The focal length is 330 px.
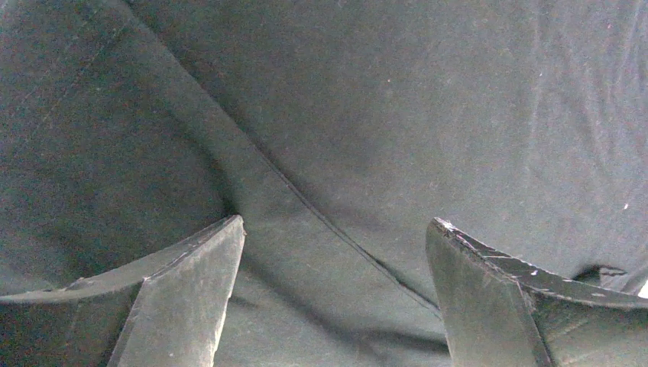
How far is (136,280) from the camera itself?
3.01 inches

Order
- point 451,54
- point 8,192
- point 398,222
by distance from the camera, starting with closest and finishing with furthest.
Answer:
point 8,192, point 451,54, point 398,222

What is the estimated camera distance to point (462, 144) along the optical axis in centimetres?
19.5

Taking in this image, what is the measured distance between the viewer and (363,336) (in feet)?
0.769

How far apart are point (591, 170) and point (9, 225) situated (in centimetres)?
37.2

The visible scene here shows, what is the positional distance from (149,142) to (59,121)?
2.7 centimetres

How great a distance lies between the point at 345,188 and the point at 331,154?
2.2 centimetres

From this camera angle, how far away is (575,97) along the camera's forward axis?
0.224m

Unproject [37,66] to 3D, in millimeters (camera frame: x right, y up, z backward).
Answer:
(-89, 36, -99)

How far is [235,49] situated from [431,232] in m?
0.106

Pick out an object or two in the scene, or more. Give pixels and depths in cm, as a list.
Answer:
- cloth (382,115): 16.2 cm

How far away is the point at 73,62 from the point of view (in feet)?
0.337

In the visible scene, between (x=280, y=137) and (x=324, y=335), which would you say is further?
(x=324, y=335)

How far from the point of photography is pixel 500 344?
8.1 cm

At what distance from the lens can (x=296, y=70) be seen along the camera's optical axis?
0.135 m

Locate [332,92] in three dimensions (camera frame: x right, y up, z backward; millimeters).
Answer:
(1, 40, -145)

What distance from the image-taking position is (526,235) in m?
0.274

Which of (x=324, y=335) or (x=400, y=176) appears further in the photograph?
(x=324, y=335)
